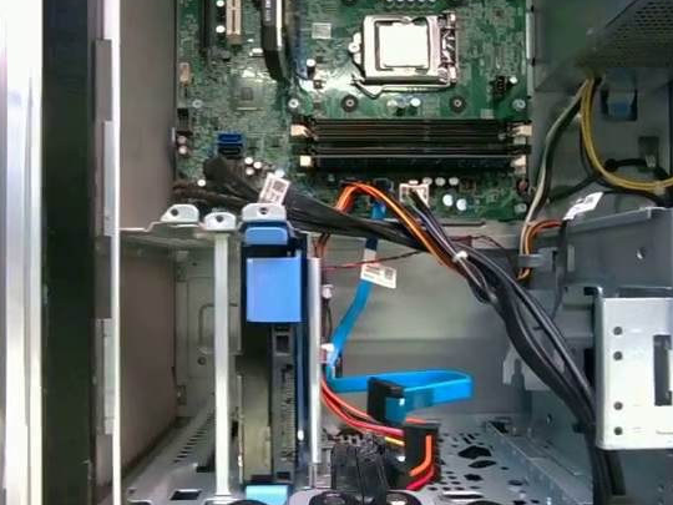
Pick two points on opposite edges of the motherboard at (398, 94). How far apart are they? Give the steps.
Actual span ≈ 24.3 cm
Edges: (177, 94), (527, 94)
Apparent span = 527 − 177 = 350 px
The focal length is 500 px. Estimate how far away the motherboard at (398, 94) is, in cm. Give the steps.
Distance from the camera = focal length × actual span ÷ apparent span = 500 × 24.3 ÷ 350 = 34.7 cm
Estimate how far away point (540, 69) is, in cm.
34.2
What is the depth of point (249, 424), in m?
0.20
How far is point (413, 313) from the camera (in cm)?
35.9
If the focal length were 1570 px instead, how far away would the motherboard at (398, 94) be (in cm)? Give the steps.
Distance from the camera = focal length × actual span ÷ apparent span = 1570 × 24.3 ÷ 350 = 109.0 cm
